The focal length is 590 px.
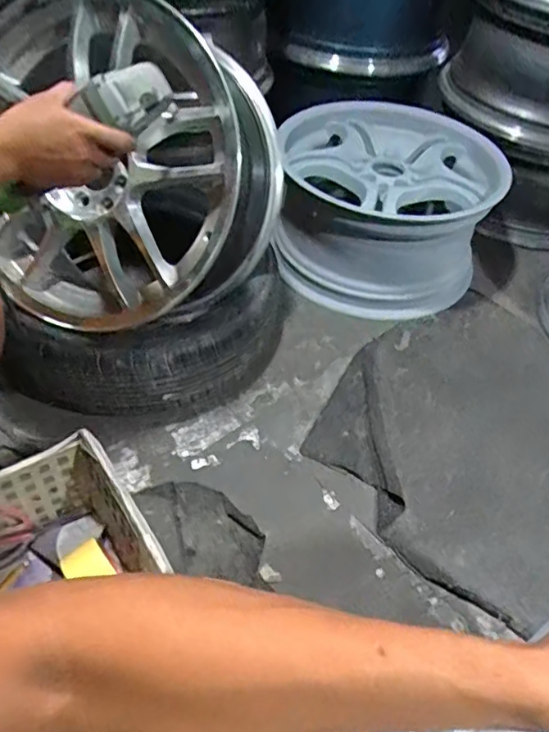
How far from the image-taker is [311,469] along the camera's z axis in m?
0.911

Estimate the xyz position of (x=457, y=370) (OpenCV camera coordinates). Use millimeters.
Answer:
(343, 8, 1095)

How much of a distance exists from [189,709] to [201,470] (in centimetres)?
64.7

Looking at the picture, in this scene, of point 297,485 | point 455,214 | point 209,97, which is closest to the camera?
point 209,97

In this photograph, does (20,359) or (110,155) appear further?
(20,359)

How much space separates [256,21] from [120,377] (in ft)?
2.813

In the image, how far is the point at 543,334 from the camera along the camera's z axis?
1.144m

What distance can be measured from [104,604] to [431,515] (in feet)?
2.256

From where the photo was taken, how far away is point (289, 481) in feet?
2.925

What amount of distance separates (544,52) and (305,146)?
548 millimetres

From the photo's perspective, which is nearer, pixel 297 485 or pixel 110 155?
pixel 110 155

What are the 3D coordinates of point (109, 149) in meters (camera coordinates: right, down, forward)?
(-0.177, -0.233, 0.629)

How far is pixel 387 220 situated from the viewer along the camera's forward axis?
1.099 metres

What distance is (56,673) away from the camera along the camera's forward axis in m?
0.246

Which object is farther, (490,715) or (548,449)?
(548,449)

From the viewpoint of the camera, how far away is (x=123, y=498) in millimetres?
712

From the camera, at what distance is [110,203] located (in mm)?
866

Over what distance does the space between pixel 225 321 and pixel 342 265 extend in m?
0.329

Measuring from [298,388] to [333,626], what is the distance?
0.750m

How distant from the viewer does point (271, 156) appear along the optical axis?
2.909 ft

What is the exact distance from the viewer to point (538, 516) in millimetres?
867

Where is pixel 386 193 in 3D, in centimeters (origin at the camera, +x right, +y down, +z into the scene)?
(21.2, -32.7, 111.0)

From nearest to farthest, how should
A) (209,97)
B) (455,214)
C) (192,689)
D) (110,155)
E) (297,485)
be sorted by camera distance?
1. (192,689)
2. (110,155)
3. (209,97)
4. (297,485)
5. (455,214)
